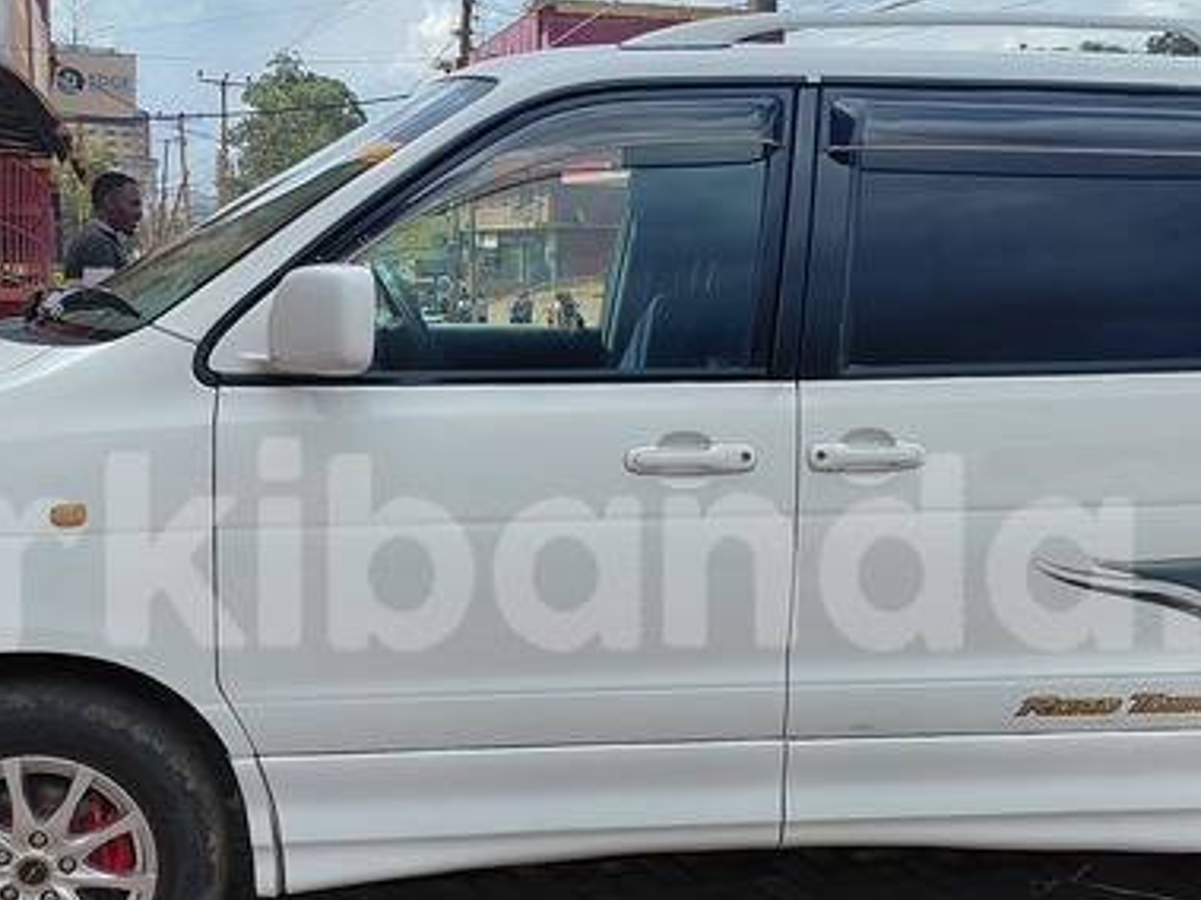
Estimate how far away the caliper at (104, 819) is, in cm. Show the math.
Opposite edges: (99, 790), (99, 871)
Physical size ≈ 14.9 cm
Size in the image = 871 − 790 = 81 px
Focal length ≈ 1830 px
Depth = focal length × physical size ÷ size in the image = 1830 × 14.9 ÷ 81 = 336.6 cm
